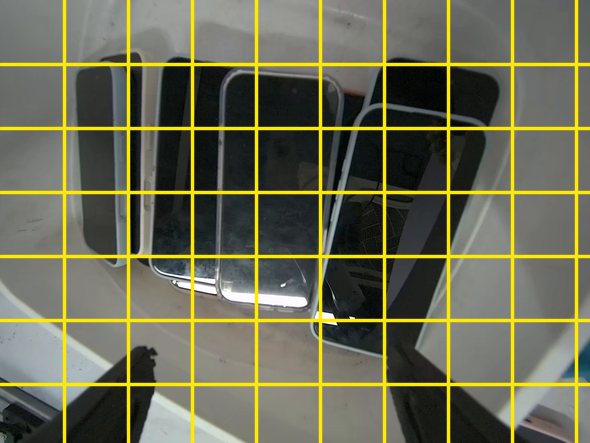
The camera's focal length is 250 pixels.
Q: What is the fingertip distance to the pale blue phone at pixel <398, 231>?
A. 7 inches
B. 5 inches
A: B
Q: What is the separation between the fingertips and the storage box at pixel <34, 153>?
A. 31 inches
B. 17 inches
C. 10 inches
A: C
